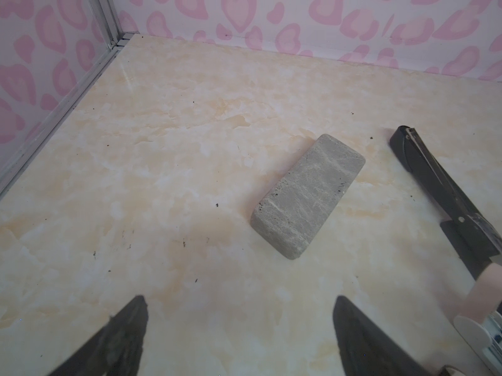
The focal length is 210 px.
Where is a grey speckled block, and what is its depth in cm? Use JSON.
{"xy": [307, 195], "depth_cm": 23.8}
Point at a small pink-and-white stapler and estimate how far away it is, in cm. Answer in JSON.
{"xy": [479, 326], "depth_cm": 18.8}
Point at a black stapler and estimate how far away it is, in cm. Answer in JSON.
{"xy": [433, 182], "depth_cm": 27.5}
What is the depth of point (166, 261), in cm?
22.9
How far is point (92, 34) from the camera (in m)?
0.463
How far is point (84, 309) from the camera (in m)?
0.202
